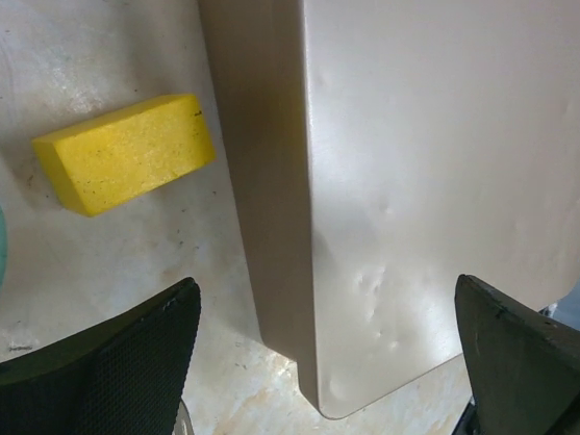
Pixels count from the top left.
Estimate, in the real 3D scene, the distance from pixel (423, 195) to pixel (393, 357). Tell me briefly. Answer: My estimate is 7.3 cm.
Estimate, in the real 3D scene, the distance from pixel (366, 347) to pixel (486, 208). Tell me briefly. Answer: My estimate is 8.5 cm.
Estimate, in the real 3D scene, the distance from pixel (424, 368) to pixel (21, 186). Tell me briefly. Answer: My estimate is 18.0 cm.
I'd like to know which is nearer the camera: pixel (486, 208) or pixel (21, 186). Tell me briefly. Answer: Pixel (21, 186), by the look of it.
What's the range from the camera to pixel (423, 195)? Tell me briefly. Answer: Somewhere near 17.6 cm.
